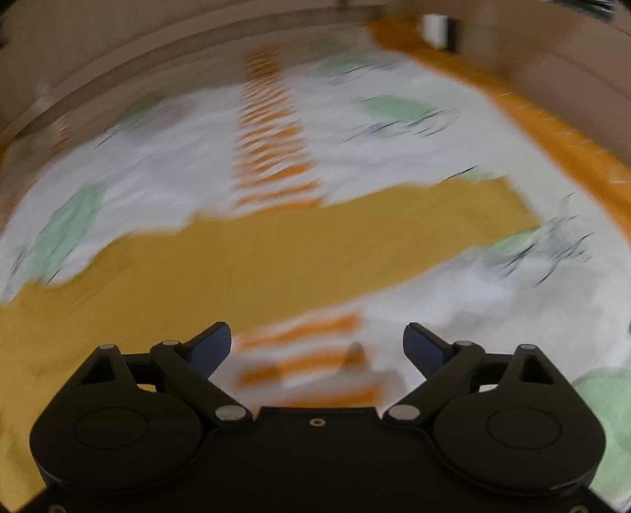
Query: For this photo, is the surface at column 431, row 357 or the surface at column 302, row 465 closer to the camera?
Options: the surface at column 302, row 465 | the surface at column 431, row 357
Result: the surface at column 302, row 465
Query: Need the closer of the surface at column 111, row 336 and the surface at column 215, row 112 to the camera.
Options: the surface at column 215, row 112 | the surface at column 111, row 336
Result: the surface at column 111, row 336
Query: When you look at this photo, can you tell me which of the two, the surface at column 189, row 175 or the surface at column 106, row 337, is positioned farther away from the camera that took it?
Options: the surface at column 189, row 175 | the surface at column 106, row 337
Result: the surface at column 189, row 175
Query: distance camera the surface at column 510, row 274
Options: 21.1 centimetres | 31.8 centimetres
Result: 21.1 centimetres
